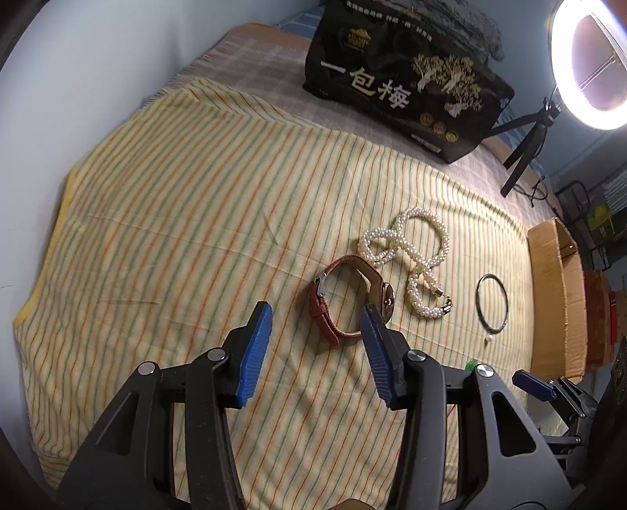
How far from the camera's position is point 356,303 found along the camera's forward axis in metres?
0.177

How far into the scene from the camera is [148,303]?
13.6 centimetres

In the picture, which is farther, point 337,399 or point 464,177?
point 464,177

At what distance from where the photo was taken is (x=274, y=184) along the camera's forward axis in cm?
19.2

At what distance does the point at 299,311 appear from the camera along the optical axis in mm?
164

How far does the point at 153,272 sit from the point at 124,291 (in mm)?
29

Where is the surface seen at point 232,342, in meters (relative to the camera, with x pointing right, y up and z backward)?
(-0.031, -0.036, -0.083)

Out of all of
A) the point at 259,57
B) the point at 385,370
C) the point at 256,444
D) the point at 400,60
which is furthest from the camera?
the point at 259,57

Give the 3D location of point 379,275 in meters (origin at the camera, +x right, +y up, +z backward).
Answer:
(0.047, -0.020, -0.170)

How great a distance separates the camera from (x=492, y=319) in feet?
0.685

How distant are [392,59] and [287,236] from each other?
0.226 meters

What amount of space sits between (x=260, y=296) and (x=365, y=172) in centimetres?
15.3

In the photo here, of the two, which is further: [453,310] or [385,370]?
[453,310]

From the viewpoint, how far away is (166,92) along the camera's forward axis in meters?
0.199

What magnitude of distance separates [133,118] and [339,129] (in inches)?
8.94

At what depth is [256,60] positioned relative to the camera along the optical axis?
0.267 m

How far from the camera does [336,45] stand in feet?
0.647
